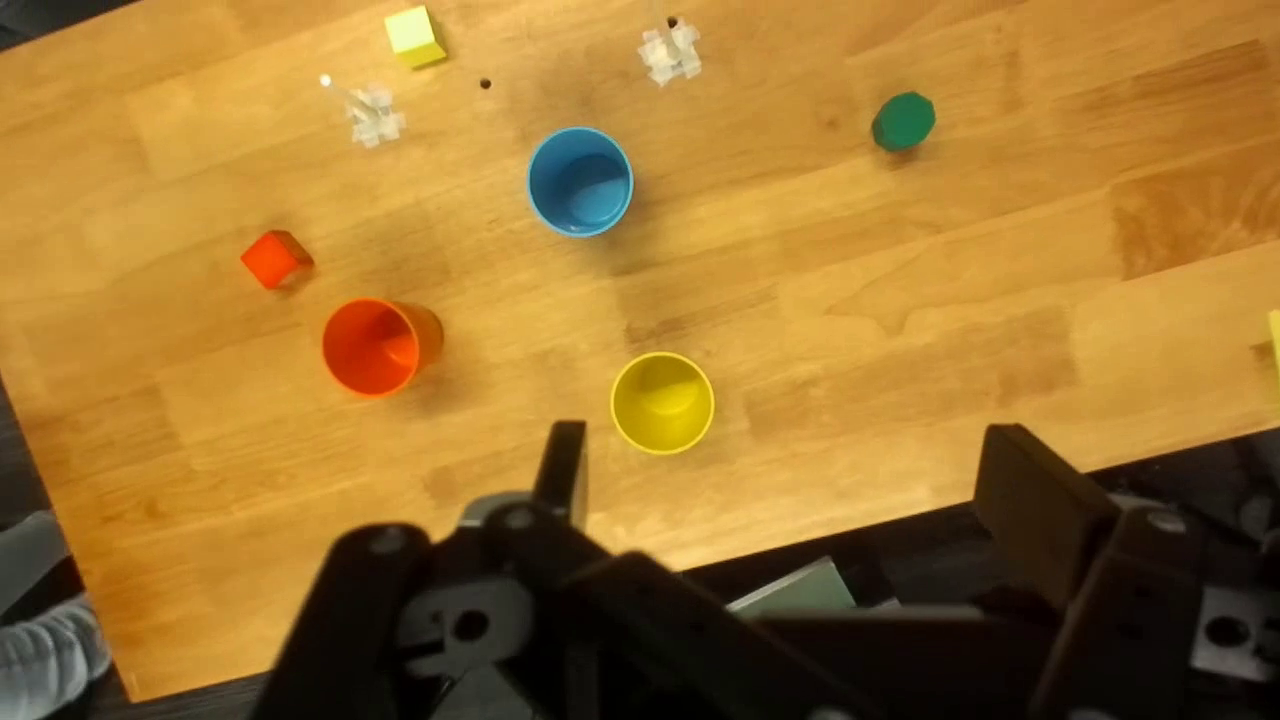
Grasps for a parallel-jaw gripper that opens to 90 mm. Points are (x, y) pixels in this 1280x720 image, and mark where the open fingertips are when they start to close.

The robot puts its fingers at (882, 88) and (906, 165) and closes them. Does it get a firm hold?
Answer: Yes

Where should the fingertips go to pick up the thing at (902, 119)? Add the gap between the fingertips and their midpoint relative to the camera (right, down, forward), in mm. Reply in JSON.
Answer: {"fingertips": [[879, 92], [915, 158]], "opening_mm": 59, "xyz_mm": [201, -188, 576]}

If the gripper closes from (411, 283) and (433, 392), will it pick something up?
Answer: Yes

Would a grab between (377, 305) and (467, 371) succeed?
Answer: No

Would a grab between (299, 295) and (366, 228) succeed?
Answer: No

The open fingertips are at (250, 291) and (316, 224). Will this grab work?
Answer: Yes

